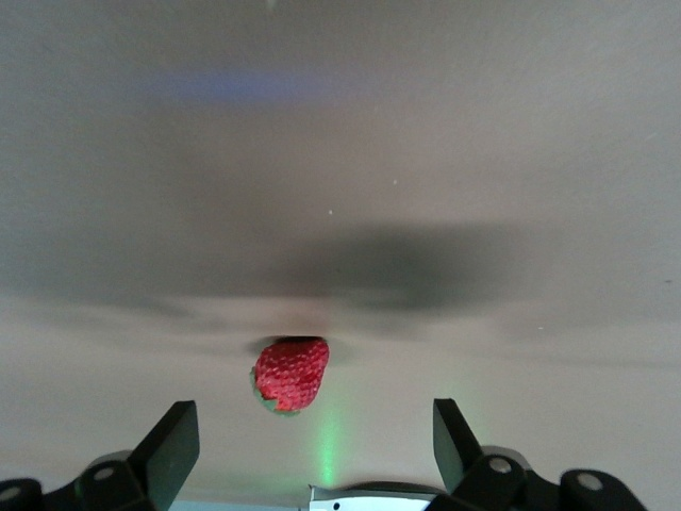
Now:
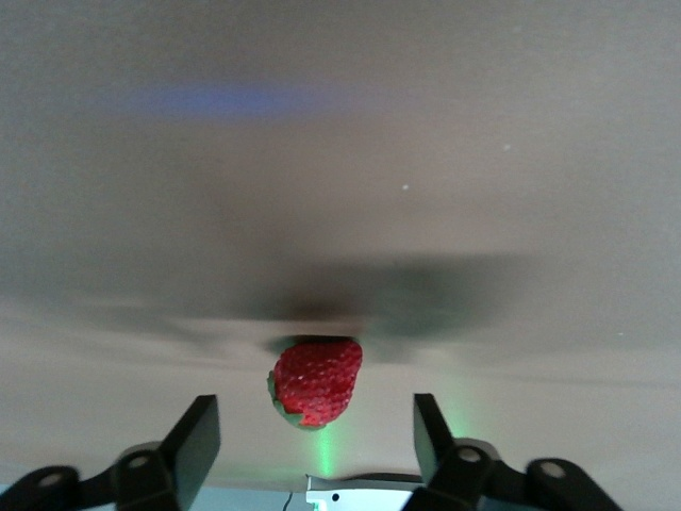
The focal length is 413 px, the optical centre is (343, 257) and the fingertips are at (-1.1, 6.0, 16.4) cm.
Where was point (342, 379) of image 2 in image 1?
[309, 371]
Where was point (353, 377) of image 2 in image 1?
[320, 370]
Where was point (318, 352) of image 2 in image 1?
[290, 349]
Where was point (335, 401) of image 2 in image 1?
[304, 389]
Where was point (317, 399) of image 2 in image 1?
[288, 387]
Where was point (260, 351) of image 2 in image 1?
[243, 351]
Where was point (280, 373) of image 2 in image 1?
[259, 366]
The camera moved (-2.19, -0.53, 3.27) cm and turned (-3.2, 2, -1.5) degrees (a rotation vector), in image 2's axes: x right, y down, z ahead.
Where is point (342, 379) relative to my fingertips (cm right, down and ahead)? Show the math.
Same point in image 1: (309, 371)
Lens distortion: small
Corrected for the turn = (309, 371) rotated by (3.2, -2, 1.5) degrees = (292, 346)
Parallax in x = 292 - 342 = -50 px
Pixels from centre = 292 - 343 = -51 px
Depth = (focal length * move right - pixels from centre * move ahead) / parallax = (413 * (-2.19) - (-51) * 3.27) / (-50) = (-904.47 - (-166.77)) / (-50) = -737.7 / (-50) = 14.8 cm
Right of the camera = (x - centre x) * depth / focal length = (342 - 343) * 14.8 / 413 = 0.0 cm
Down from the camera = (y - centre y) * depth / focal length = (379 - 257) * 14.8 / 413 = 4.4 cm
Offset = (right, down, depth) - fingertips = (0.0, 4.4, 14.8) - (-1.1, 6.0, 16.4) = (1.1, -1.6, -1.6) cm
Between the fingers? maybe
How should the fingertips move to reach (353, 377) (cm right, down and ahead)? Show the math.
Same point in image 1: (320, 370)
Lens distortion: small
Corrected for the turn = (320, 370) rotated by (3.2, -2, 1.5) degrees = (303, 345)
Parallax in x = 303 - 353 = -50 px
Pixels from centre = 303 - 343 = -40 px
Depth = (focal length * move right - pixels from centre * move ahead) / parallax = (413 * (-2.19) - (-40) * 3.27) / (-50) = (-904.47 - (-130.8)) / (-50) = -773.67 / (-50) = 15.5 cm
Right of the camera = (x - centre x) * depth / focal length = (353 - 343) * 15.5 / 413 = 0.4 cm
Down from the camera = (y - centre y) * depth / focal length = (377 - 257) * 15.5 / 413 = 4.5 cm
Offset = (right, down, depth) - fingertips = (0.4, 4.5, 15.5) - (-1.1, 6.0, 16.4) = (1.5, -1.5, -0.9) cm
Between the fingers? maybe
